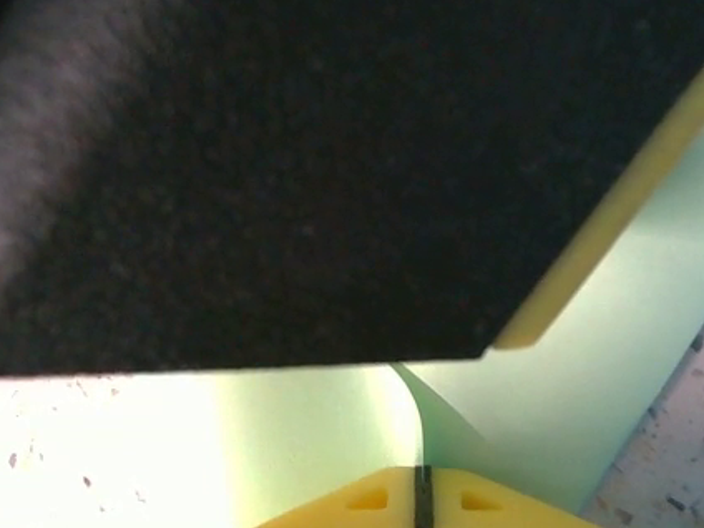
| true distance pixel (308, 498) to pixel (646, 439) | 52 mm |
| estimated depth of pixel (500, 387) | 91 mm |
| camera proximity pixel (550, 103) vs pixel (304, 372) | pixel (550, 103) |
